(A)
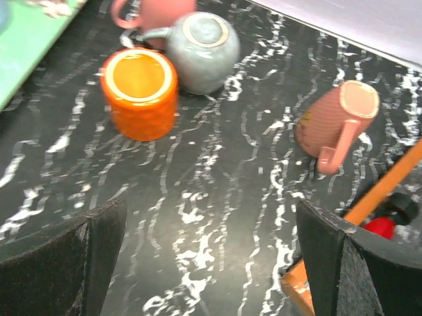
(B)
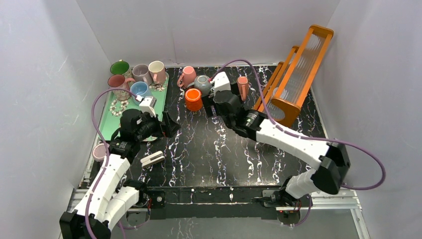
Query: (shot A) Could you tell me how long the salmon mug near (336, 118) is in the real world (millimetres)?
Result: Approximately 117 mm.
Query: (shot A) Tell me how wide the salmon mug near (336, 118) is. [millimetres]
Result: Approximately 73 mm.
